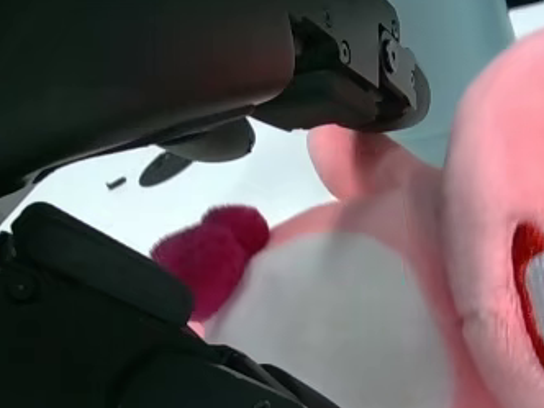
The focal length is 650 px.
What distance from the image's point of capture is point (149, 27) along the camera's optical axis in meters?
0.074

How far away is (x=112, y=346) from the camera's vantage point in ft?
0.292

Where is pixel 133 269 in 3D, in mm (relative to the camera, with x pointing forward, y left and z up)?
(92, 19, -9)

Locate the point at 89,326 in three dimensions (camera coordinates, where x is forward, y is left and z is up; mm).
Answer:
(88, 25, -17)

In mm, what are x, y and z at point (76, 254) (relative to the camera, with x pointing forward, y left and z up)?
(88, 26, -7)

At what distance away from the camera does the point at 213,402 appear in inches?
3.78

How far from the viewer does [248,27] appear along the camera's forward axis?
0.278 ft

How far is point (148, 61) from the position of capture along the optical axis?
0.074 meters

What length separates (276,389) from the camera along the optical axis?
103 millimetres

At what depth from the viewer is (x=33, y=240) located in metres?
0.086

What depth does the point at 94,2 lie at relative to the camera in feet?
0.226

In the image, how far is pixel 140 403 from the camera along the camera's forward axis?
0.296ft
